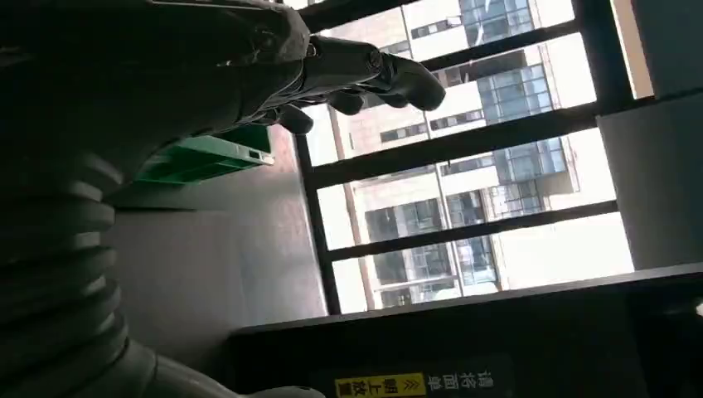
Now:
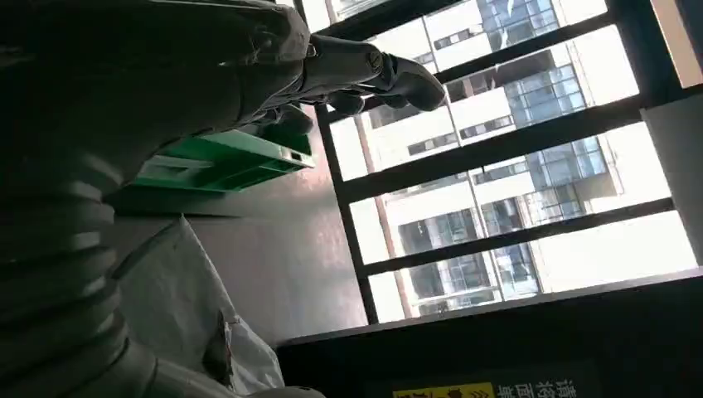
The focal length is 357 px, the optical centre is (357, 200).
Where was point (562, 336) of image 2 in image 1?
[487, 334]
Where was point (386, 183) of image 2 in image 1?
[354, 172]
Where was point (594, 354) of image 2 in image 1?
[512, 350]
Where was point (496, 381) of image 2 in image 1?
[427, 372]
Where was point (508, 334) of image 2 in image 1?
[441, 331]
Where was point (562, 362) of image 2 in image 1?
[485, 357]
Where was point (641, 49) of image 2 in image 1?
[604, 57]
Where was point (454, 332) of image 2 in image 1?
[394, 327]
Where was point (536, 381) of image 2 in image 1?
[461, 372]
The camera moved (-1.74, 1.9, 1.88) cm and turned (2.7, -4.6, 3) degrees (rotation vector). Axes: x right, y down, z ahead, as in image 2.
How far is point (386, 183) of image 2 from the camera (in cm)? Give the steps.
In image 1: (354, 172)
Lens distortion: small
With the camera's turn undone = (354, 172) rotated by (-2.7, 4.6, -3) degrees = (382, 188)
Parallax in y = 188 − 183 = 5 px, too small to triangulate
Depth ≈ 278.8 cm
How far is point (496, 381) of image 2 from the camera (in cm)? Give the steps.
In image 1: (427, 372)
Lens distortion: small
With the camera's turn undone = (427, 372) rotated by (-2.7, 4.6, -3) degrees = (469, 392)
Parallax in x = 469 − 496 = -27 px
Pixels from centre = 469 − 357 = 112 px
Depth = (focal length × move right − pixels from centre × move ahead) / parallax = (357 × (-1.74) − 112 × 1.88) / (-27) = (-621.18 − 210.56) / (-27) = -831.74 / (-27) = 30.8 cm
